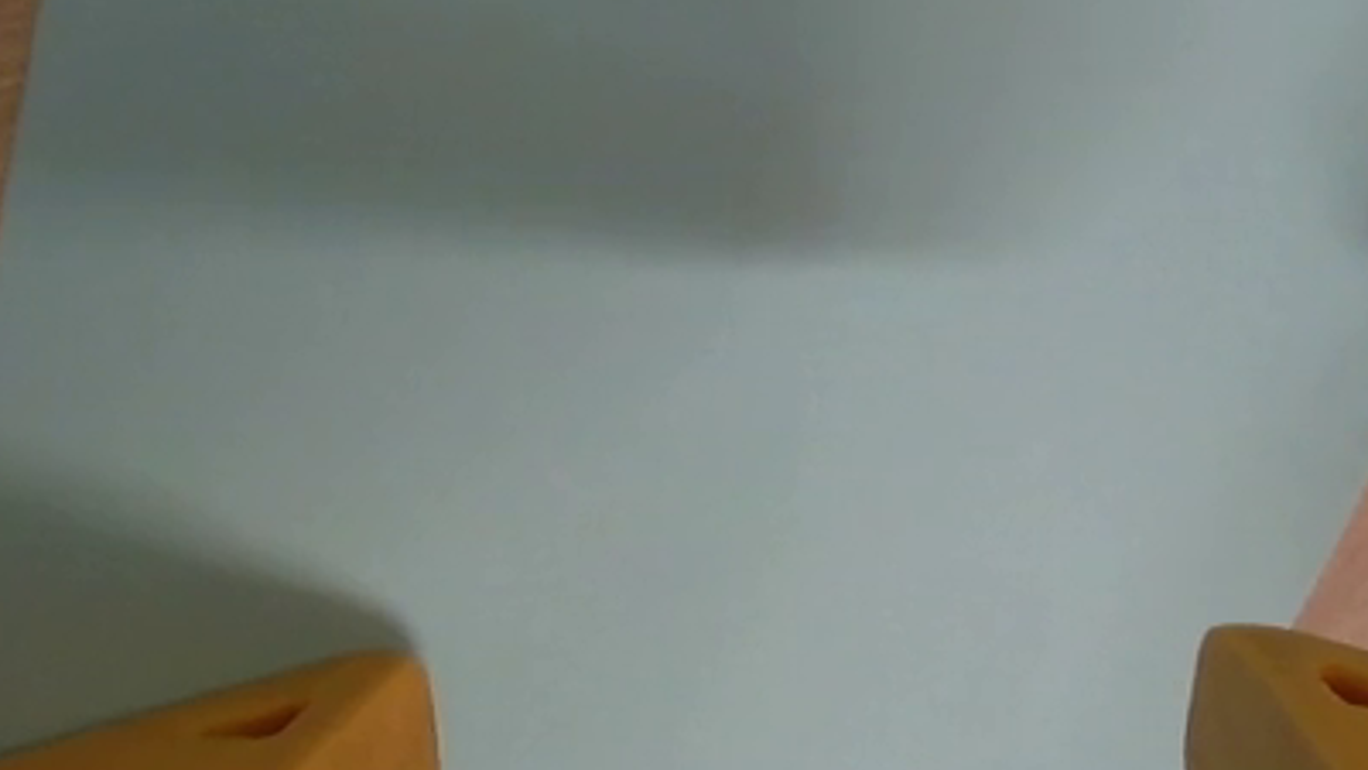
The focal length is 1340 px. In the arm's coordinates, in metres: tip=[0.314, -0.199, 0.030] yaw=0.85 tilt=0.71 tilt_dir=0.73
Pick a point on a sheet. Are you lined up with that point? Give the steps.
Sheet: pixel (798, 77)
Where the gripper would land, going straight down: (662, 563)
Error right in the image ≈ 0.012 m
Error up in the image ≈ 0.039 m
Image right, in the arm's axes = (cos(yaw), sin(yaw)) = (cos(0.85), sin(0.85)) = (0.660, 0.751)
Image up, in the arm's axes = (-sin(yaw), cos(yaw)) = (-0.751, 0.660)
Move = error right × image right + error up × image up = 0.012 × (0.660, 0.751) + 0.039 × (-0.751, 0.660) = (-0.021, 0.035) m
New position = tip + move = (0.314, -0.199) + (-0.021, 0.035) = (0.293, -0.164) m
Distance to move = √((-0.021)² + 0.035²) = 0.041 m
Lined up (within 0.02 m)? 0.041 ≥ 0.02, so no
